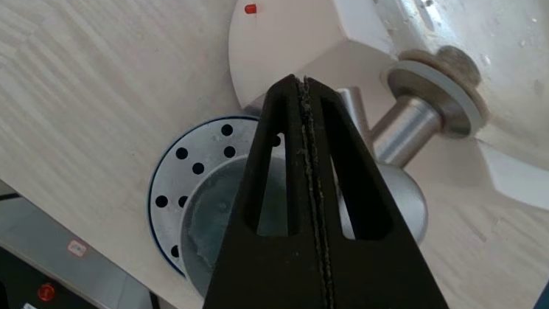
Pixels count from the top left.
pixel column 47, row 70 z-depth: 0.349 m
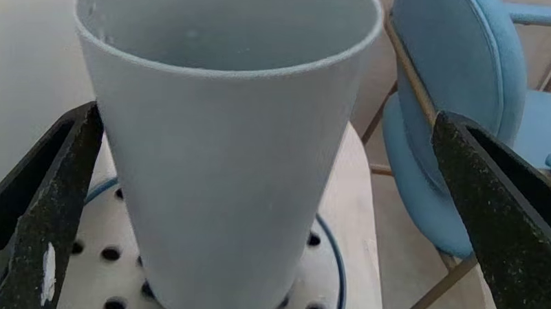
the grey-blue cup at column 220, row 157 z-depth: 0.107 m
